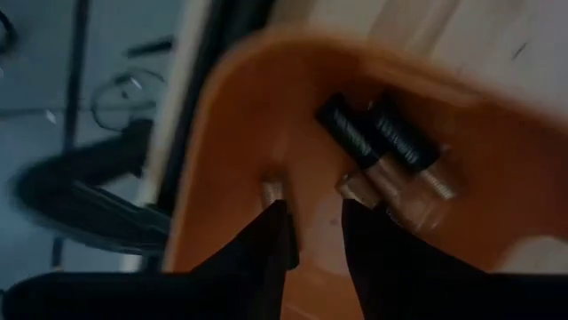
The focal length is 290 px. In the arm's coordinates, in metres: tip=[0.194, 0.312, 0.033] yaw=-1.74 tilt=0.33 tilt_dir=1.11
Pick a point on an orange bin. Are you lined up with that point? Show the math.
Orange bin: at (257, 134)
Going straight down, the gripper lands at: (327, 186)
Gap right in the picture ≈ -0.024 m
Gap up in the picture ≈ 0.028 m
Picture right, in the arm's axes = (cos(yaw), sin(yaw)) = (cos(-1.74), sin(-1.74)) = (-0.168, -0.986)
Picture up, in the arm's axes = (-sin(yaw), cos(yaw)) = (0.986, -0.168)
Move = gap right * picture right + gap up * picture up = -0.024 * (-0.168, -0.986) + 0.028 * (0.986, -0.168) = (0.032, 0.019) m
Goal = tip + move = (0.194, 0.312) + (0.032, 0.019) = (0.226, 0.331) m
Distance to move = sqrt(0.032^2 + 0.019^2) = 0.037 m
Lined up (within 0.02 m)? 0.037 >= 0.02, so no
